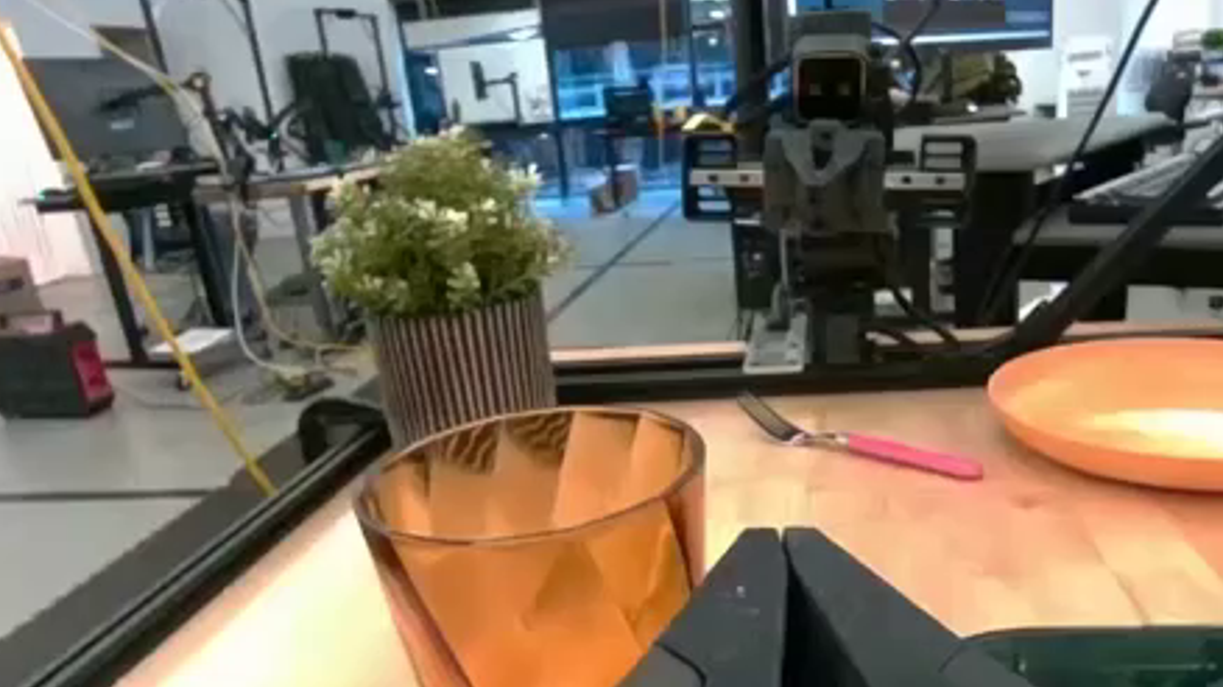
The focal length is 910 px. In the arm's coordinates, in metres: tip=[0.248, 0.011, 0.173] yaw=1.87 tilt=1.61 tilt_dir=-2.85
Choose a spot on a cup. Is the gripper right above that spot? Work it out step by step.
Cup: at (531, 573)
Where the gripper would land: below the picture
Offset right in the picture ≈ -0.051 m
Offset up in the picture ≈ 0.080 m
Picture right, in the arm's axes = (cos(yaw), sin(yaw)) = (cos(1.87), sin(1.87)) = (-0.295, 0.956)
Picture up, in the arm's axes = (-sin(yaw), cos(yaw)) = (-0.956, -0.295)
Move = offset right · picture right + offset up · picture up = -0.051 · (-0.295, 0.956) + 0.080 · (-0.956, -0.295) = (-0.061, -0.072) m
Target = tip + move = (0.248, 0.011) + (-0.061, -0.072) = (0.187, -0.061) m
Distance to move = √((-0.061)² + (-0.072)²) = 0.094 m
Lined up (within 0.02 m)? 0.094 ≥ 0.02, so no
